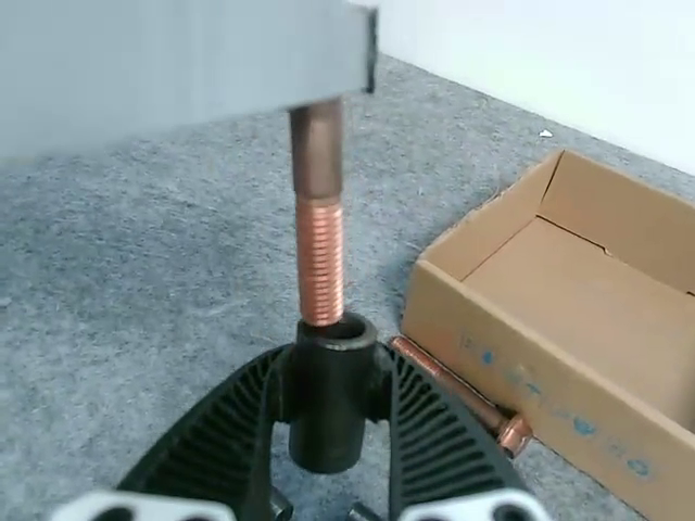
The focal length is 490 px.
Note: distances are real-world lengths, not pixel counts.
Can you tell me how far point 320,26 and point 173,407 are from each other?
0.615ft

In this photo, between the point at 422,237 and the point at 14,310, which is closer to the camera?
the point at 14,310

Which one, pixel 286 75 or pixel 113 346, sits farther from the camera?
pixel 113 346

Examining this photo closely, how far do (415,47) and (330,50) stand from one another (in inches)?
18.21

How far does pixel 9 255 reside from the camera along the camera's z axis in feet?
0.888

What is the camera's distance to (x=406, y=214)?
32.9cm

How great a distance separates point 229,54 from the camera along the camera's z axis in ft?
0.208

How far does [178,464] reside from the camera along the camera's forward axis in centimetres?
8.2

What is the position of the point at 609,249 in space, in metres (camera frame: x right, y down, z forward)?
(0.157, -0.007, 0.310)

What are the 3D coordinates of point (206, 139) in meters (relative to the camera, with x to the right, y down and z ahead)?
(-0.117, -0.093, 0.374)

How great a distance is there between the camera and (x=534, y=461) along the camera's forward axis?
211 millimetres

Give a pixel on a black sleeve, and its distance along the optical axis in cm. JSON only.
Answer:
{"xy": [328, 397], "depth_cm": 11.3}

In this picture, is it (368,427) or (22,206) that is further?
(22,206)

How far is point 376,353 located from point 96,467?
5.72 inches

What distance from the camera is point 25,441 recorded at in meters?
0.198

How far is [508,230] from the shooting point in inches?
11.82

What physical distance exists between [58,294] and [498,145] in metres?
0.330

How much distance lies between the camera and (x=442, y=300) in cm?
21.6
